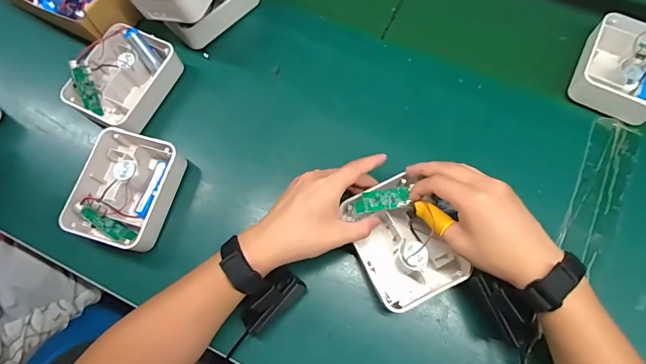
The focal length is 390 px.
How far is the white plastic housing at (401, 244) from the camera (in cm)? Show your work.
Edge pixels: (375, 185), (433, 296)
Real size: about 13.4 cm
Size in the image = sqrt((433 - 375)^2 + (296 - 185)^2) = 125 px
Depth = focal length * real size / size in the image = 390 * 13.4 / 125 = 41.8 cm
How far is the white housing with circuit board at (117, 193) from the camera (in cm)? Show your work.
Edge pixels: (147, 136), (103, 243)
Real size: about 13.8 cm
Size in the image = sqrt((147 - 103)^2 + (243 - 136)^2) = 116 px
Depth = focal length * real size / size in the image = 390 * 13.8 / 116 = 46.4 cm
